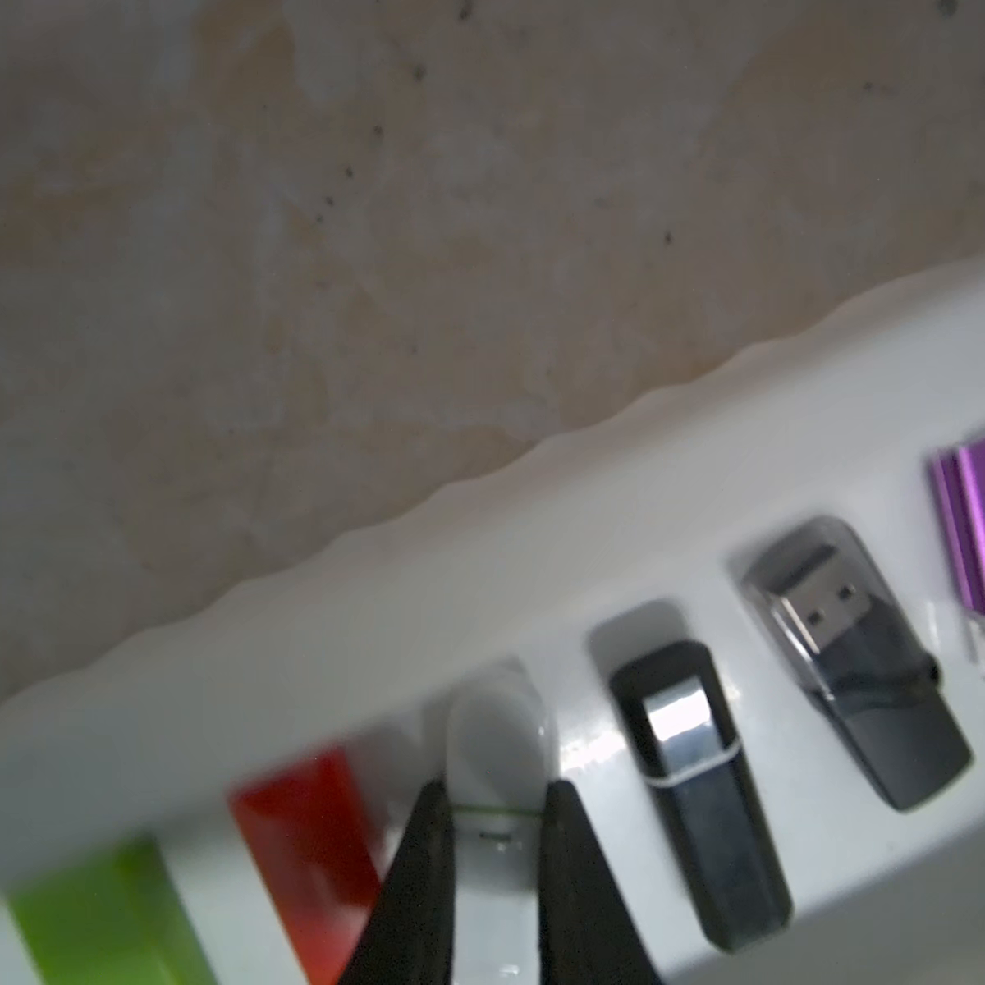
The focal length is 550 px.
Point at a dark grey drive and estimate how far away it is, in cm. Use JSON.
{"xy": [852, 675], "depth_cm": 9.1}
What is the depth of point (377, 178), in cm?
7.9
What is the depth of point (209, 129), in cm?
7.6
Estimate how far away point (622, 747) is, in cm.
9.7
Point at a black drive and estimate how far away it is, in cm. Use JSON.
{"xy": [698, 792], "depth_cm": 9.0}
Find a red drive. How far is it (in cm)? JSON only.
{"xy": [317, 844], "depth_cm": 9.1}
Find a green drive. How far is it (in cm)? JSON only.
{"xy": [101, 913], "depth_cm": 8.6}
